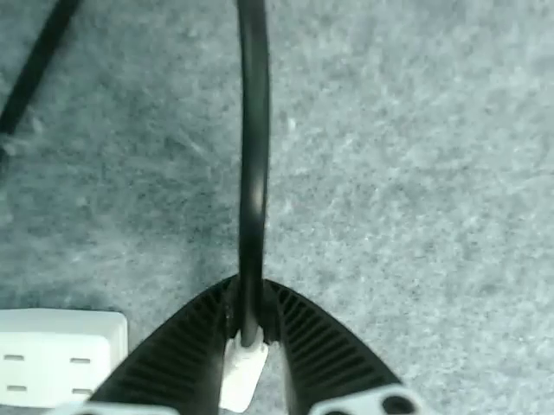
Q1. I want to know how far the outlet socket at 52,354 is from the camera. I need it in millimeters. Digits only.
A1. 130

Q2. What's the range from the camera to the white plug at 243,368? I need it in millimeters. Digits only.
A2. 122

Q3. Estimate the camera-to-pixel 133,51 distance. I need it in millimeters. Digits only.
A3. 123

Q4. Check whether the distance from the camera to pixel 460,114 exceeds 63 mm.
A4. yep

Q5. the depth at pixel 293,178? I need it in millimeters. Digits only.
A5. 135

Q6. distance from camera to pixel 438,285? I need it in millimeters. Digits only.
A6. 147

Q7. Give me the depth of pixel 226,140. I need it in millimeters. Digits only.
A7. 131

